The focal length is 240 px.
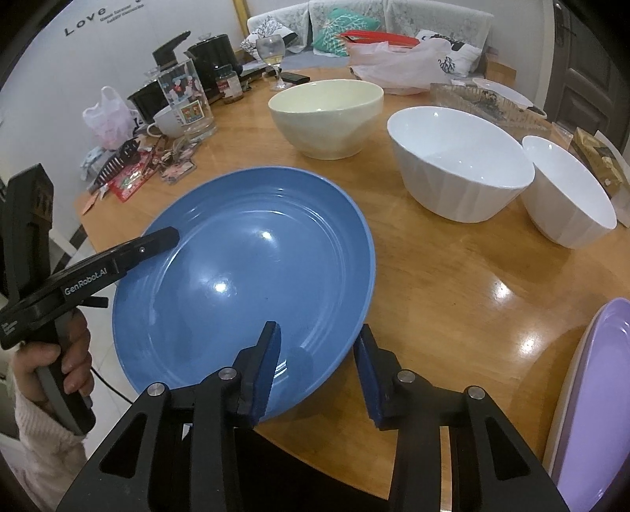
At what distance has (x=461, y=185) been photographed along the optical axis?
11.6cm

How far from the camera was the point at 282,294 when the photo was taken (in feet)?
0.527

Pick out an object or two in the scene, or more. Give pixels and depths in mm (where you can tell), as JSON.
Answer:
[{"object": "purple plate", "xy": [595, 398]}, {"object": "large white bowl", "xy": [461, 158], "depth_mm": 177}, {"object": "smaller white bowl", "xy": [567, 189]}, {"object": "cream bowl", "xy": [327, 114], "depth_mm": 169}]

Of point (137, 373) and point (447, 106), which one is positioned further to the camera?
point (447, 106)

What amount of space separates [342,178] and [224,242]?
121 millimetres

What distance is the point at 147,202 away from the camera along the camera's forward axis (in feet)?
0.871

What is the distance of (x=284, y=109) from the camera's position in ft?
0.730

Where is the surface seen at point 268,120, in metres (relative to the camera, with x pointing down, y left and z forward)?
(-0.230, 0.071, 0.324)

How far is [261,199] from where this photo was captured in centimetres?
19.6

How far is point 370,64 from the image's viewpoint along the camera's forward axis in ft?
0.960

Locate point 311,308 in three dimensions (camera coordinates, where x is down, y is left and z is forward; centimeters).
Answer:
(2.5, 0.2, 14.9)

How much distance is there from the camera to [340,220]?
161mm

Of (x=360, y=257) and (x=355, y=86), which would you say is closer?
(x=360, y=257)

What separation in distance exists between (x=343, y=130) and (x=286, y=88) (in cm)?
37.1

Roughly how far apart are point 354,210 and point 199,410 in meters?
0.134

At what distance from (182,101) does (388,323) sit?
0.399m

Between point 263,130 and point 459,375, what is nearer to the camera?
point 459,375

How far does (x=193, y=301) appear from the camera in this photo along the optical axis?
0.557ft
